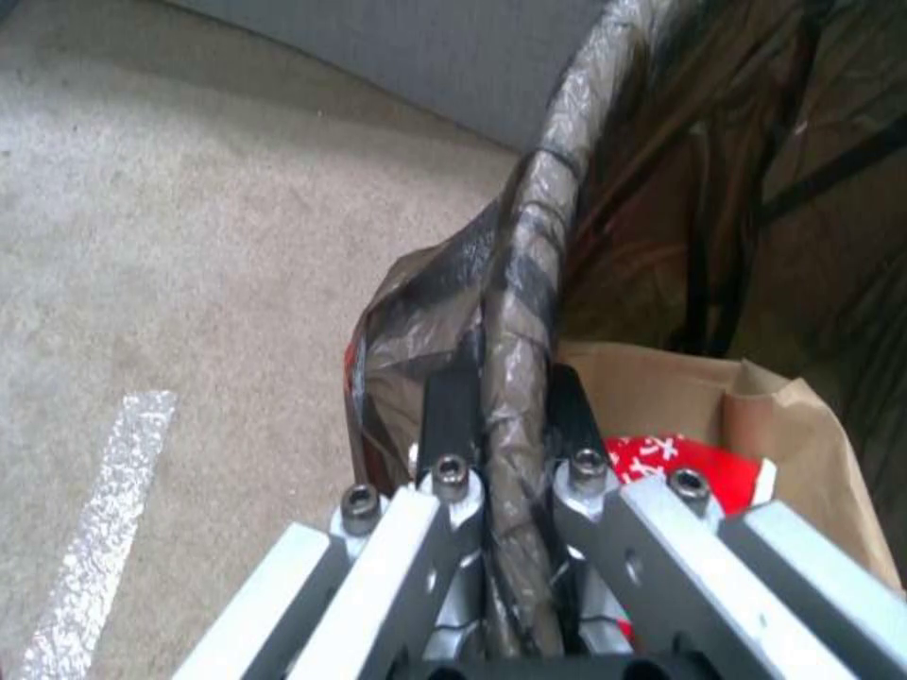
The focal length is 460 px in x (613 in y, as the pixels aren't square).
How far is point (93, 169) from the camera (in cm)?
52.0
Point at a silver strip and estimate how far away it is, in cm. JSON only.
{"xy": [95, 529], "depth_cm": 38.7}
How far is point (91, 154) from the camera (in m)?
0.526
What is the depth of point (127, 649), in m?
0.358
